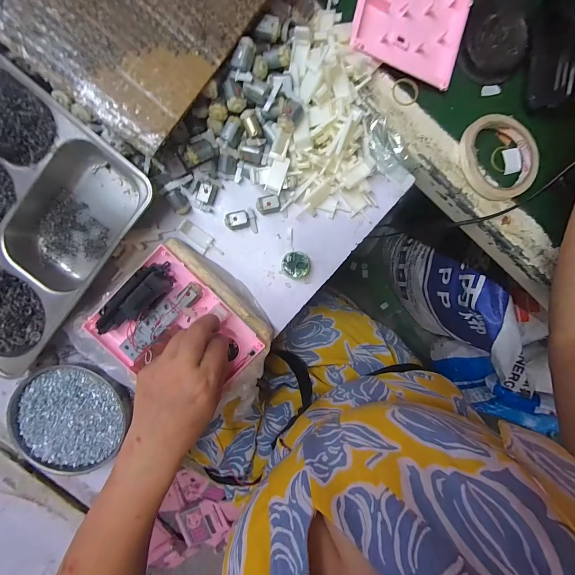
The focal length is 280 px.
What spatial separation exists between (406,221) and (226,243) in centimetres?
69.4

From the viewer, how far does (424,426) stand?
22.1cm

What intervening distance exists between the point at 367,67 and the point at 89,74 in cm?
27.5

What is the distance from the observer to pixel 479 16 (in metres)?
0.317

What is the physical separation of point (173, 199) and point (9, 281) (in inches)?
7.81

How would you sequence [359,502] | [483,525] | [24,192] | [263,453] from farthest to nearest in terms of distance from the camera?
[263,453], [24,192], [359,502], [483,525]

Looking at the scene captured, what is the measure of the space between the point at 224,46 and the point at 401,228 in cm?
74.8

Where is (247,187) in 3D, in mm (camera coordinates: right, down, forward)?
(-50, -123, 345)

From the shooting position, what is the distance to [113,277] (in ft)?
1.122

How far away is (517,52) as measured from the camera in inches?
12.70

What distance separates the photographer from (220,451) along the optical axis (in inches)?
16.27

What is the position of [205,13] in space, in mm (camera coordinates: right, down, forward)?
(-76, -252, 260)

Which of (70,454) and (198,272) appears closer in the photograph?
(198,272)

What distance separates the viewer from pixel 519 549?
0.146 m

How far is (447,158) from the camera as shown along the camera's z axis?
33.4 centimetres

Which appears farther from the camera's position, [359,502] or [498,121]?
[498,121]

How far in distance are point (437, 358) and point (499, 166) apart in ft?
2.588

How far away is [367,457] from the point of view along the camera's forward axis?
0.214m

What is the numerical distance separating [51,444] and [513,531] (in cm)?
46.3

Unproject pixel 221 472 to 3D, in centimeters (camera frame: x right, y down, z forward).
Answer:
(-9.9, 27.9, 42.3)

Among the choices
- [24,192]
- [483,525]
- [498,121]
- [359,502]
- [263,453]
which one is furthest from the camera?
[263,453]

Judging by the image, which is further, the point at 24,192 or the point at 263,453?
the point at 263,453

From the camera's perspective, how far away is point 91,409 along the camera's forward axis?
356mm
